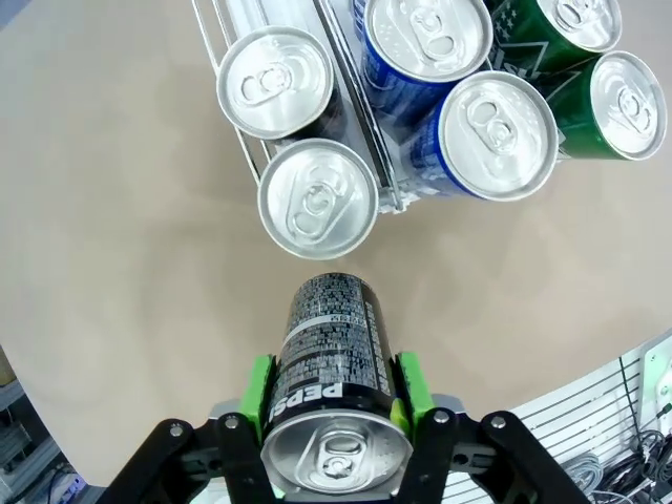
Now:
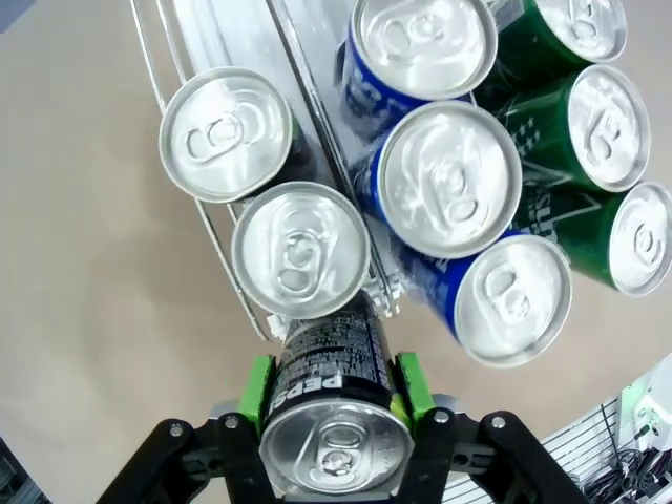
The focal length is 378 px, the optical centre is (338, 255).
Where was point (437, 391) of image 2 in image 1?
[447, 317]
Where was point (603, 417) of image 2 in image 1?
[625, 391]
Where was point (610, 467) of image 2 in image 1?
[631, 451]
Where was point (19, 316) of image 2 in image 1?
[42, 239]
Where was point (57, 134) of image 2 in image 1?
[94, 66]
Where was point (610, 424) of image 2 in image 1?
[632, 401]
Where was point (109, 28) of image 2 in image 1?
out of view
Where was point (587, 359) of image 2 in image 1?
[605, 301]
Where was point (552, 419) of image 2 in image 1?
[570, 367]
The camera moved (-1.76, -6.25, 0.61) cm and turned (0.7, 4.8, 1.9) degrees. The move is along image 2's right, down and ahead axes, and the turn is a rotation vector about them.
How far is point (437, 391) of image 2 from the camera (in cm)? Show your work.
In image 1: (447, 317)
Lens distortion: too large to triangulate
Estimated depth ≈ 29.9 cm
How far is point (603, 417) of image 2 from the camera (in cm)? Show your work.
In image 1: (625, 391)
Lens distortion: too large to triangulate
Estimated depth ≈ 48.9 cm
